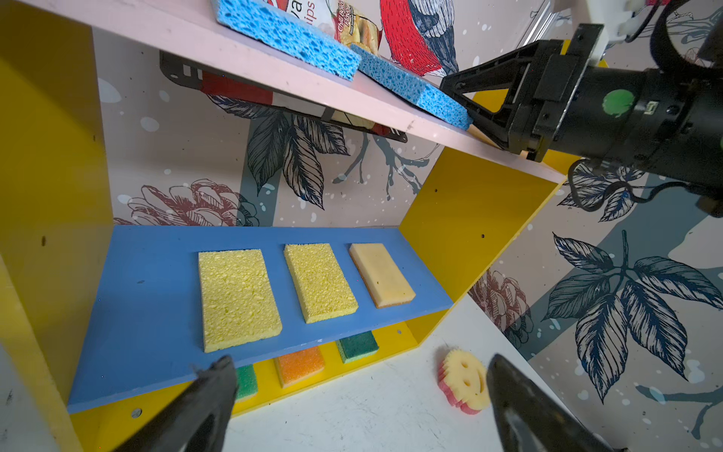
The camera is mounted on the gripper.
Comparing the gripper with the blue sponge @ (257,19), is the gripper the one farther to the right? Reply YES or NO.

YES

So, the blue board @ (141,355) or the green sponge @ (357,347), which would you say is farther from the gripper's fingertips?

green sponge

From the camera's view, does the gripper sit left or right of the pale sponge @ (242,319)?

right

